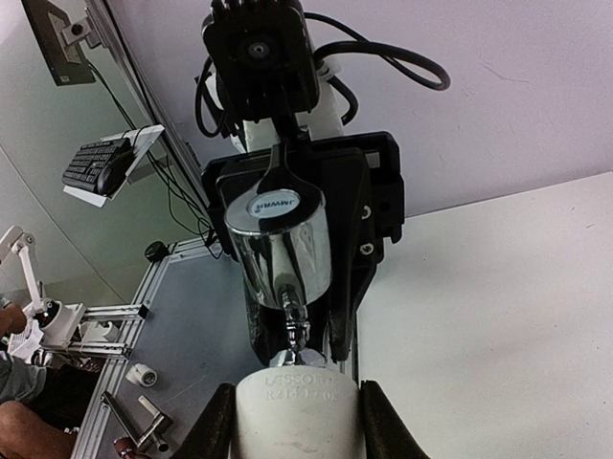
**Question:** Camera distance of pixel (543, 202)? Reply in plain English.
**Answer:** In camera coordinates, pixel (543, 202) has a depth of 23.1 inches.

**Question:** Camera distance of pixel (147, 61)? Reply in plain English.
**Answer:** In camera coordinates, pixel (147, 61) has a depth of 21.6 inches.

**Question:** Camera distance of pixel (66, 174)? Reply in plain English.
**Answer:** In camera coordinates, pixel (66, 174) has a depth of 31.2 inches.

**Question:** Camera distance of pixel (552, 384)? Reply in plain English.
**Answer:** In camera coordinates, pixel (552, 384) has a depth of 13.2 inches.

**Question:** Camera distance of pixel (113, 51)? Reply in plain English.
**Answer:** In camera coordinates, pixel (113, 51) has a depth of 19.8 inches.

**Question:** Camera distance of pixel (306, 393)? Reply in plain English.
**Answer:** In camera coordinates, pixel (306, 393) has a depth of 3.1 inches.

